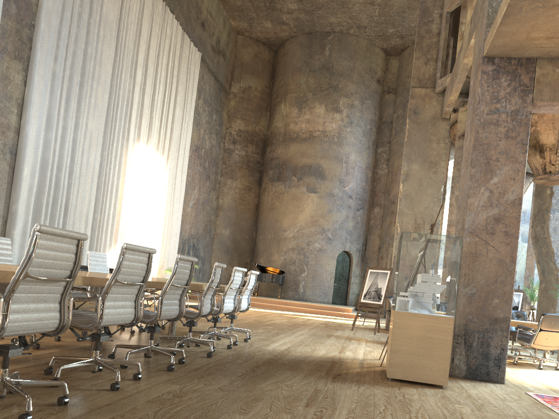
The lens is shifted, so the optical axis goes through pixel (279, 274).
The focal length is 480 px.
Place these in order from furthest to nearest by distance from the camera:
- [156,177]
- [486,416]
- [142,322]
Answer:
[156,177] → [142,322] → [486,416]

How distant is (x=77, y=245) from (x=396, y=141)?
19.5 metres

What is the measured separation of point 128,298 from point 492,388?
3.93 m

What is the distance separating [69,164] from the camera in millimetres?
10605

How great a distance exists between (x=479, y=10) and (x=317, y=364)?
16.7 feet

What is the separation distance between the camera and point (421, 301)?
95.9 ft

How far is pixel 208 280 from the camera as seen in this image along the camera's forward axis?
20.6m

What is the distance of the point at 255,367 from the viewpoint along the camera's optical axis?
481 cm

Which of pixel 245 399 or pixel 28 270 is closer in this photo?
pixel 28 270

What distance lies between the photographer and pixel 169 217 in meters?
15.8

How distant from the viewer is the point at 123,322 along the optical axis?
361 centimetres

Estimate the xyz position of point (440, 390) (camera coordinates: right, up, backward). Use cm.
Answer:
(158, -114, -471)

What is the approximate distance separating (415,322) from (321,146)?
1593cm

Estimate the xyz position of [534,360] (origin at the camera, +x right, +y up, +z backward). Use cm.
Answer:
(414, -141, -780)

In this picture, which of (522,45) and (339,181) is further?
(339,181)

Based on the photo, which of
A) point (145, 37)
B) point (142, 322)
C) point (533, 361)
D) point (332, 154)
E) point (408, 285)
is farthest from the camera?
point (408, 285)

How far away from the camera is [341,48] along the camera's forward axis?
781 inches

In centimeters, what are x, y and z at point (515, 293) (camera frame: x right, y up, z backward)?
(707, -57, -1436)

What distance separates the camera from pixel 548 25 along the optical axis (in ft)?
16.4

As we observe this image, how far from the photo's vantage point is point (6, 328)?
7.84 ft

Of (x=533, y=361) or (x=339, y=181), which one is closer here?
(x=533, y=361)

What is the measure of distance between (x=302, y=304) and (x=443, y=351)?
41.3 ft

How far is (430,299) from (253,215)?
12.1m
